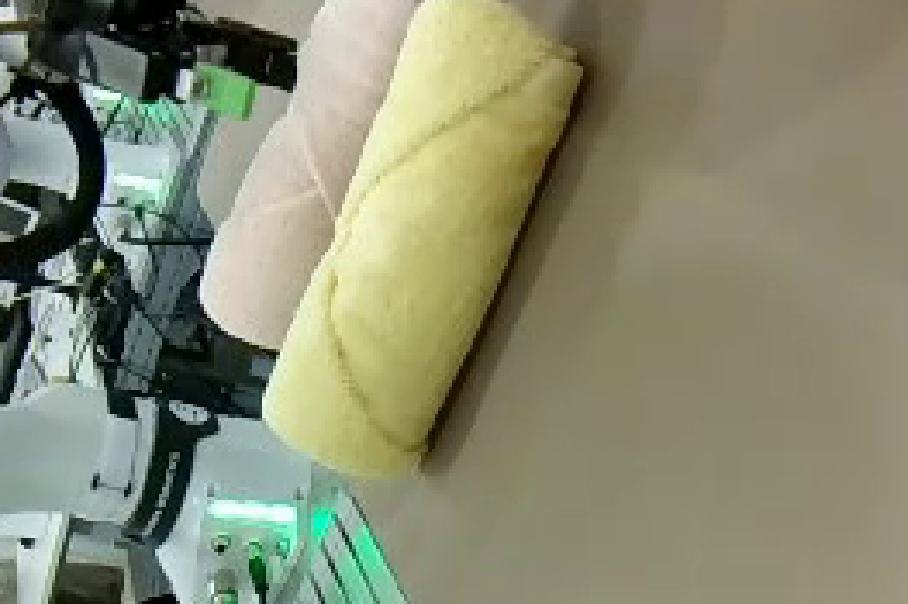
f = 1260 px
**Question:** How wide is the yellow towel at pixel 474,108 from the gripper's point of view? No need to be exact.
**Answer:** 7 cm

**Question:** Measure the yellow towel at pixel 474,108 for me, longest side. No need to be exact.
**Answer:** 22 cm

